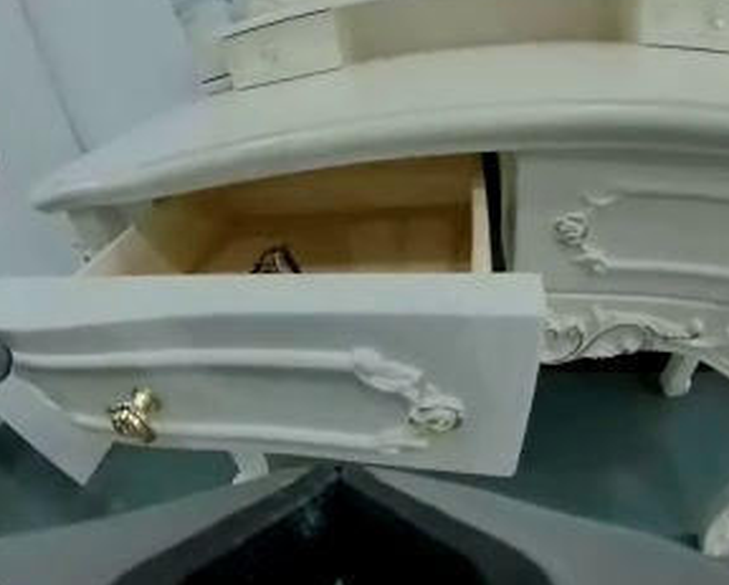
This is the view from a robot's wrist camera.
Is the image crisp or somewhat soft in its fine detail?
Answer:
Somewhat soft and blurry
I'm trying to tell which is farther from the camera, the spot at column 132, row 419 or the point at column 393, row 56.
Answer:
point at column 393, row 56
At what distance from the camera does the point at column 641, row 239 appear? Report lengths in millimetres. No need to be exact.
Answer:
239
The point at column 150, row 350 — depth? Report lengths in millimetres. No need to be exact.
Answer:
169
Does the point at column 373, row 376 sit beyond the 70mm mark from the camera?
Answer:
Yes
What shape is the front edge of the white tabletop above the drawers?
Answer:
It is a gently curved, rounded edge.
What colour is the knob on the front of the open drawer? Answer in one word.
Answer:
Gold
